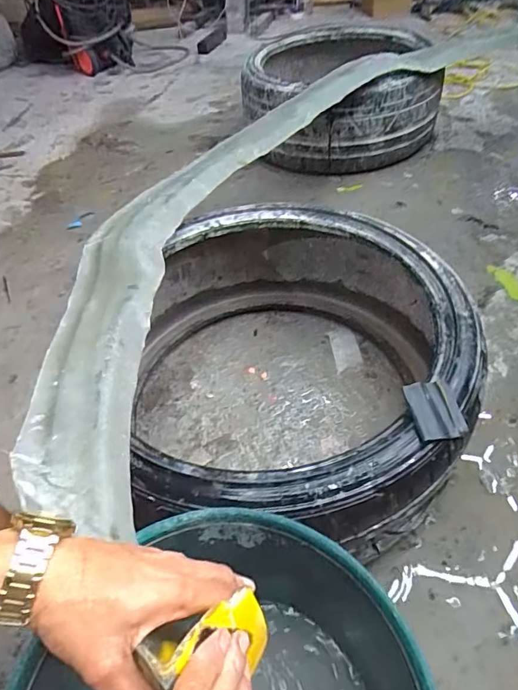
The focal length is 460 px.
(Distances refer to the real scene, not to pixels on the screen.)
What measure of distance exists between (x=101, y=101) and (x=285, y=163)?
1.276 meters

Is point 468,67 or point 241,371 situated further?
point 468,67

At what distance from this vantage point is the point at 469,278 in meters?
1.097

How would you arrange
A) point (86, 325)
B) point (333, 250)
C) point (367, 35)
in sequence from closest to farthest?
point (86, 325) < point (333, 250) < point (367, 35)

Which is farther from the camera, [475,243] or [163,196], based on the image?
[475,243]

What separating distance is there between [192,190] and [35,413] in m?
0.516

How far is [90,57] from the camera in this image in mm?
2400

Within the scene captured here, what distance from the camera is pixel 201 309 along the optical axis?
3.419ft

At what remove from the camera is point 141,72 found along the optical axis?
2411 mm

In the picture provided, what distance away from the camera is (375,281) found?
37.30 inches

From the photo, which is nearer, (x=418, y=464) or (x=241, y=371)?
(x=418, y=464)

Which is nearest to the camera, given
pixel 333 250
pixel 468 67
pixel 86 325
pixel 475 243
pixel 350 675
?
pixel 350 675

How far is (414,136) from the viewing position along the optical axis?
4.861 feet

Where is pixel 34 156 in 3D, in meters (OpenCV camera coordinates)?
(-0.906, -0.759, 1.864)

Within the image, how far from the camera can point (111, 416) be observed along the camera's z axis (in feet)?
1.657

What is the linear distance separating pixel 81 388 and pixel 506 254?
104.6cm

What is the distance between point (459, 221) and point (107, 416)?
1.097m

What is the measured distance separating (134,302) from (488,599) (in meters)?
0.646

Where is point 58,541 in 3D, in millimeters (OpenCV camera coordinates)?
(-120, 118, 277)

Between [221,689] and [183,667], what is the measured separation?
2.4 cm

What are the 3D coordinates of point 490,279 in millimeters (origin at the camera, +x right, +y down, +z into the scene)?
(540, -154, 1083)

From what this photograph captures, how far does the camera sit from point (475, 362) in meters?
0.602

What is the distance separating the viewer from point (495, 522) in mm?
702
